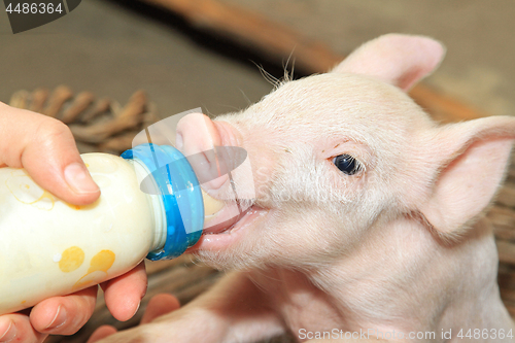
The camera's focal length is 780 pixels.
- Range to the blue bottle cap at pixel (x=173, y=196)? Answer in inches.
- approx. 11.3 in
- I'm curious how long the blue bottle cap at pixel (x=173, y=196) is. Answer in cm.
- approx. 4.0 cm
